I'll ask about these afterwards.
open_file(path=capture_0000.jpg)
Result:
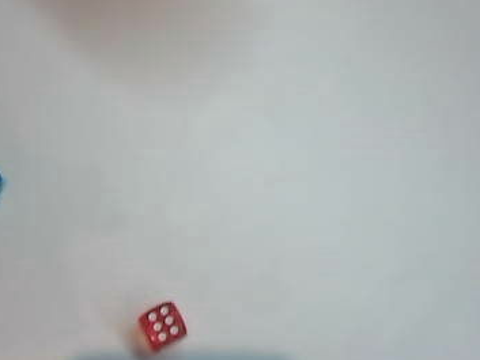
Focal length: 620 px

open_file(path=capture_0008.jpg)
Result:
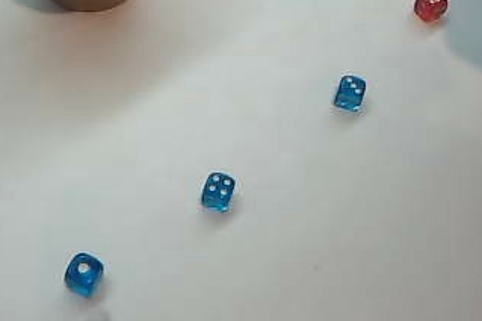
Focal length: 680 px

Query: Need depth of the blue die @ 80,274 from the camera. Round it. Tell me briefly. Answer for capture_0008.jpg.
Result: About 26cm from the camera.
